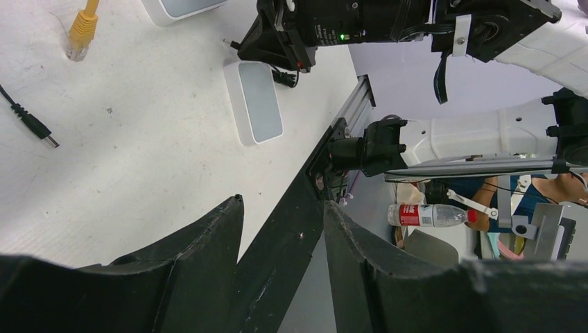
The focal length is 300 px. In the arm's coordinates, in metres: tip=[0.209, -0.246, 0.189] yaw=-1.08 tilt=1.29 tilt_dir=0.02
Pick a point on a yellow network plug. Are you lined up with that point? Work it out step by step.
Yellow network plug: pixel (82, 30)
Spot straight below the gripper: (104, 205)
Gap right in the image ≈ -0.041 m
Gap up in the image ≈ 0.123 m
Image right, in the arm's axes = (cos(yaw), sin(yaw)) = (cos(-1.08), sin(-1.08)) = (0.471, -0.882)
Image up, in the arm's axes = (-sin(yaw), cos(yaw)) = (0.882, 0.471)
Move = gap right × image right + gap up × image up = -0.041 × (0.471, -0.882) + 0.123 × (0.882, 0.471) = (0.089, 0.094) m
Target = tip + move = (0.209, -0.246) + (0.089, 0.094) = (0.298, -0.152) m
Length of the move = √(0.089² + 0.094²) = 0.129 m
Lined up (within 0.02 m)? 0.129 ≥ 0.02, so no
